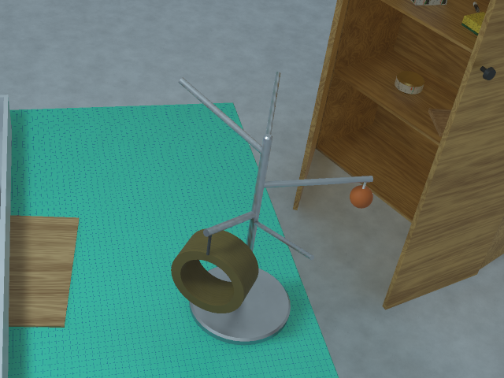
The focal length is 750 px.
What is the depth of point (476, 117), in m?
1.635
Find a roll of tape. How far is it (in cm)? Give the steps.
Pixel: (209, 286)
Endpoints: (183, 249), (248, 292)
Span in pixels = √((248 − 183)² + (292 − 249)²) = 78 px
Actual span ≈ 9.9 cm
Depth = focal length × actual span ÷ span in pixels = 750 × 9.9 ÷ 78 = 95.2 cm
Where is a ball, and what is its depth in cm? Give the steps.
Pixel: (361, 197)
Endpoints: (352, 188), (369, 204)
Span in pixels = √((369 − 352)² + (204 − 188)²) = 23 px
Actual span ≈ 2.9 cm
Depth = focal length × actual span ÷ span in pixels = 750 × 2.9 ÷ 23 = 94.6 cm
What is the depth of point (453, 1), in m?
2.101
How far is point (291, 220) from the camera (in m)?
2.217
